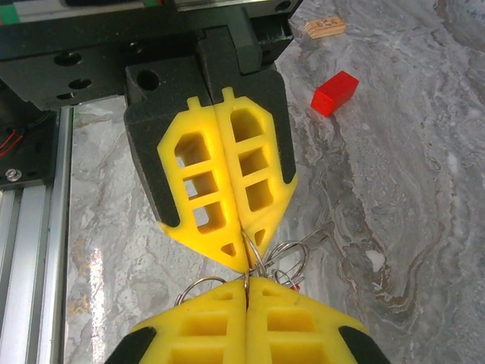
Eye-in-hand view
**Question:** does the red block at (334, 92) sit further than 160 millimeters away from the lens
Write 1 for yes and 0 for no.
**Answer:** 1

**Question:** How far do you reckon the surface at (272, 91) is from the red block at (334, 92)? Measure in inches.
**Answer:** 12.2 inches.

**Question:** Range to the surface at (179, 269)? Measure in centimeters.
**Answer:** 27.8 centimeters.

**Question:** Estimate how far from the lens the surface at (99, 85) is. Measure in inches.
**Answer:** 3.8 inches.

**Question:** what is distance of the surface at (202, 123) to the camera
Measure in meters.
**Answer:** 0.088 meters.

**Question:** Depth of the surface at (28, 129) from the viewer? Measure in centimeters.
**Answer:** 33.4 centimeters.

